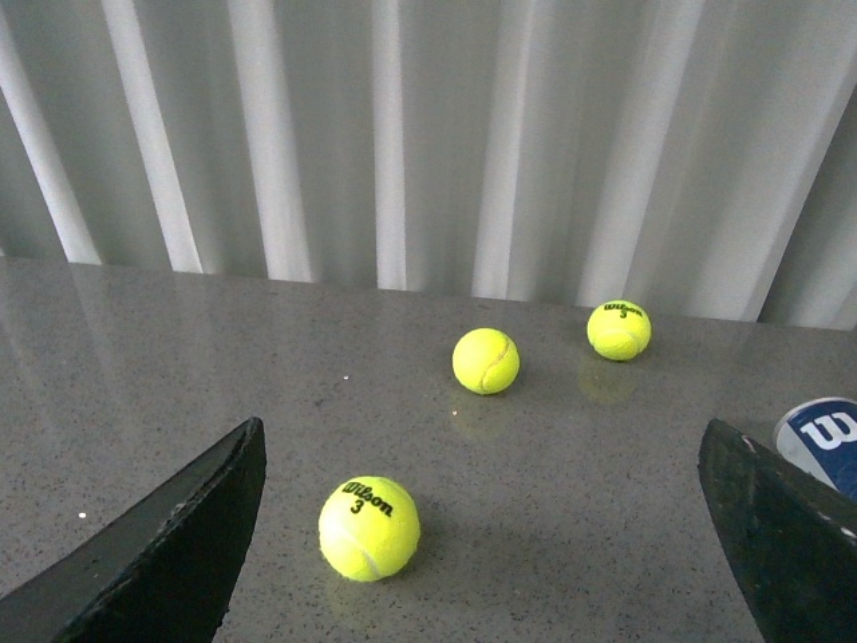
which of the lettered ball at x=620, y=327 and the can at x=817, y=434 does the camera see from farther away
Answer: lettered ball
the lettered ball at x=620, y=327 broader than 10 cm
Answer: no
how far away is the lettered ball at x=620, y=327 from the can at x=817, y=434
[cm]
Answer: 23.5
